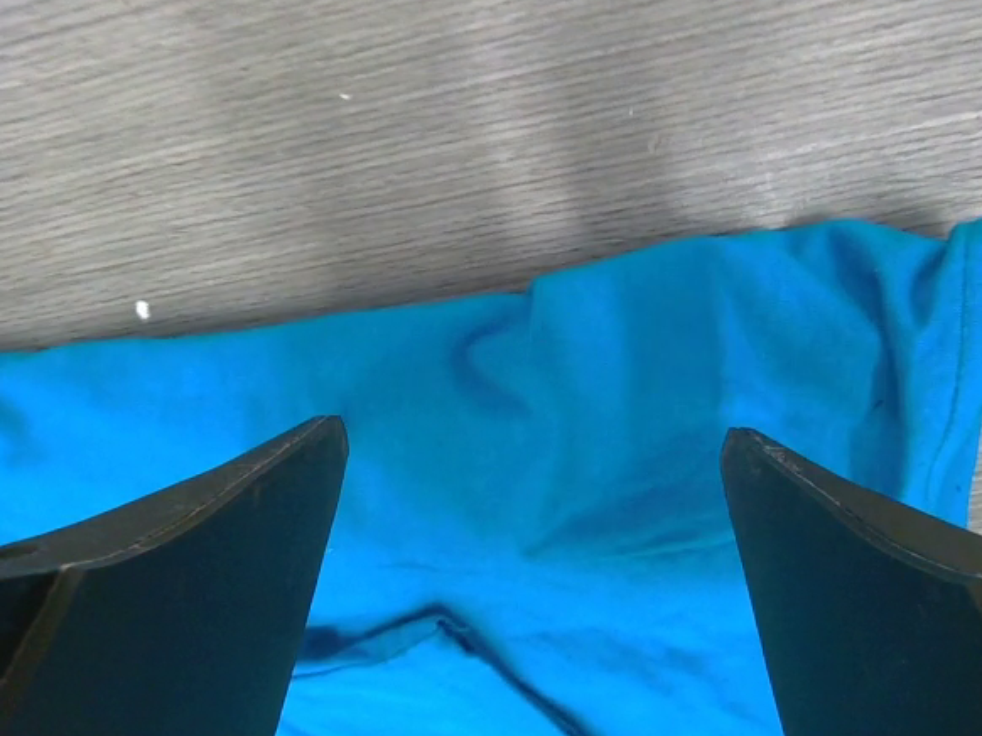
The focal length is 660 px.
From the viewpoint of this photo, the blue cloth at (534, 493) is 167 mm away.
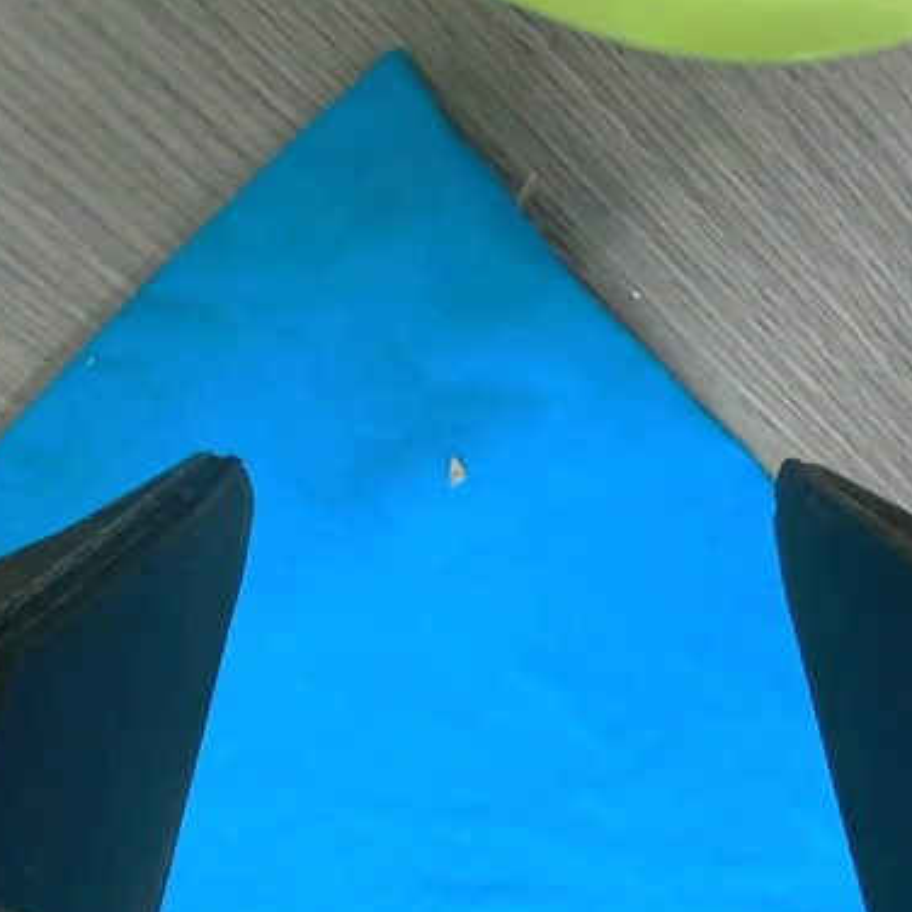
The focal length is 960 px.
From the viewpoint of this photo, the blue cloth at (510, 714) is 236 mm away.
